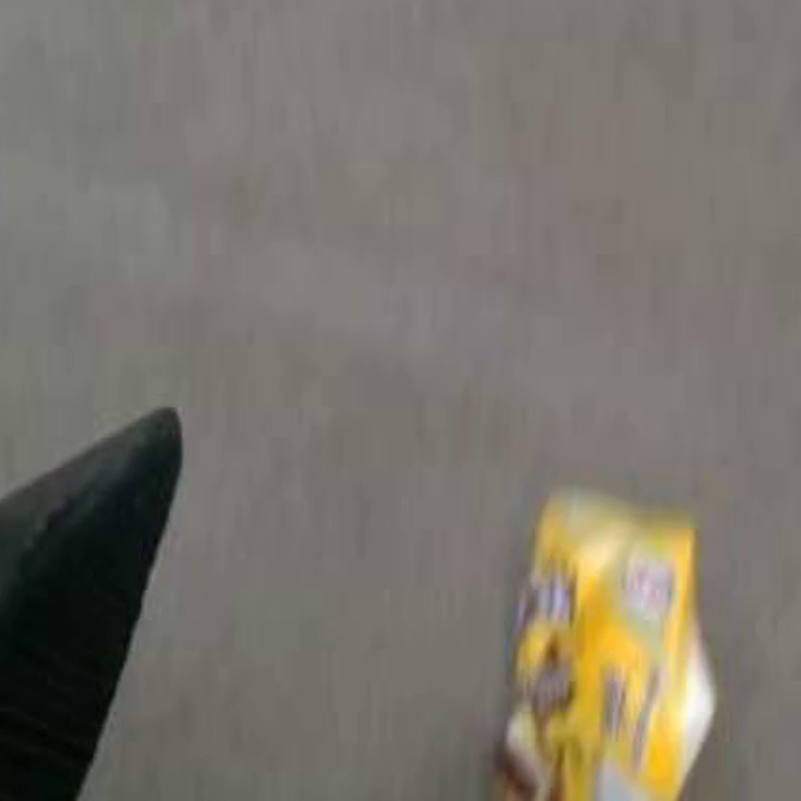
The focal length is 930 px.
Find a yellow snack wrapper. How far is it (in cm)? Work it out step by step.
Position in the image: (615, 685)
Edge pixels: (498, 754), (682, 783)
Size in the image = sqrt((682 - 498)^2 + (783 - 754)^2) = 186 px
Real size: about 6.9 cm
Depth = focal length * real size / size in the image = 930 * 6.9 / 186 = 34.5 cm
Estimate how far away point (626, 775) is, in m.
0.339
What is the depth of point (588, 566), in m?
0.389
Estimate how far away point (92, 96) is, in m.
0.566
